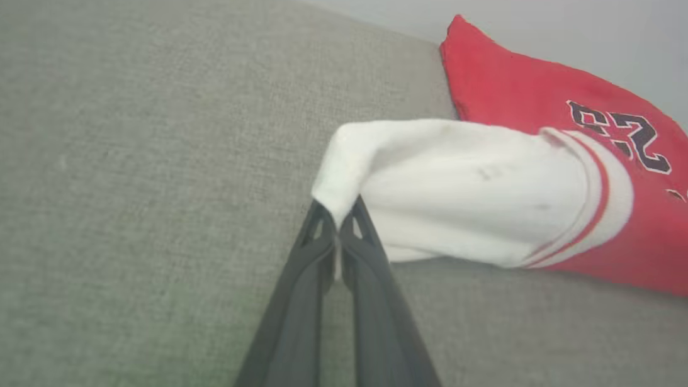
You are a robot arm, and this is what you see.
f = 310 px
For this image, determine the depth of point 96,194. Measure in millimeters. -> roughly 122mm
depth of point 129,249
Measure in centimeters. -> roughly 11.4cm
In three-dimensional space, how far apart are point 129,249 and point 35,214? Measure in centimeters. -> roughly 3.9cm
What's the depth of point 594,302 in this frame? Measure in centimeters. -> roughly 15.4cm
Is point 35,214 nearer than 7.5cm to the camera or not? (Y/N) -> N
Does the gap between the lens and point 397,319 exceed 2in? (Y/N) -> Y
